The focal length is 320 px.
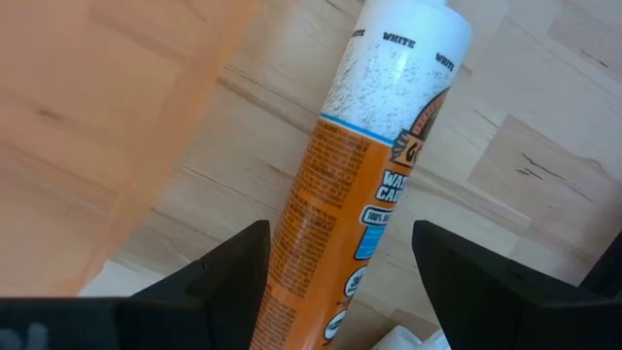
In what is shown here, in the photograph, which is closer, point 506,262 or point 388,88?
point 506,262

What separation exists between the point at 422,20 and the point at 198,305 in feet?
0.387

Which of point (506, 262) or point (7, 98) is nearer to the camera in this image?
point (506, 262)

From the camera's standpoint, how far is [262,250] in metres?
0.091

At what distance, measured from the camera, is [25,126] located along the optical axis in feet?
0.522

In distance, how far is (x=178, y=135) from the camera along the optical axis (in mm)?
163

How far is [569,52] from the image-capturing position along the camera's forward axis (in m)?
0.160

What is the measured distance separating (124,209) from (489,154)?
204mm

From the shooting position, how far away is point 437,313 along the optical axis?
88 mm

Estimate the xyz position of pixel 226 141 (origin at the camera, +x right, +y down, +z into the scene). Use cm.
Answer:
(-4.4, -1.6, 16.5)

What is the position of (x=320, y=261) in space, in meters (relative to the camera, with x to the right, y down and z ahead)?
(0.004, 0.038, 0.134)

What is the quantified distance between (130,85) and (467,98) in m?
0.174

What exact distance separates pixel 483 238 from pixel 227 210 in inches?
5.89

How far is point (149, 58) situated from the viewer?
154 mm

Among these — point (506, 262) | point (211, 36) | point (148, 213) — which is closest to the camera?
point (506, 262)

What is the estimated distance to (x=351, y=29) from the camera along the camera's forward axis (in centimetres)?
15.4

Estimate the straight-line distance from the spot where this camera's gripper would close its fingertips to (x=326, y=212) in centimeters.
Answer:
2.3

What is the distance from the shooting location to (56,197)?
170 millimetres

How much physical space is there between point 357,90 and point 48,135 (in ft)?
0.522

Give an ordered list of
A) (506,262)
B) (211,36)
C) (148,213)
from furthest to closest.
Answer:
(148,213)
(211,36)
(506,262)

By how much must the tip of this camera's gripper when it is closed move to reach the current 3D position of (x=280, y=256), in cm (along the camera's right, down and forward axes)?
(-2.4, 1.9, 3.2)

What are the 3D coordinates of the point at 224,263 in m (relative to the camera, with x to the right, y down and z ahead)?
(-0.020, 0.021, 0.071)

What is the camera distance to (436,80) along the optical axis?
123mm

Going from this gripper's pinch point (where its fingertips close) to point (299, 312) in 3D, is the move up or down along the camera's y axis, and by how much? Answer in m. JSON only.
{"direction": "down", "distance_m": 0.044}

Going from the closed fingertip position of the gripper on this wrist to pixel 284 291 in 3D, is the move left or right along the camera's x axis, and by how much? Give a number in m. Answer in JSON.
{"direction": "left", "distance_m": 0.023}

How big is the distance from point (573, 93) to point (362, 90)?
0.417ft

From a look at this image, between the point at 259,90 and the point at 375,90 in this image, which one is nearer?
the point at 375,90
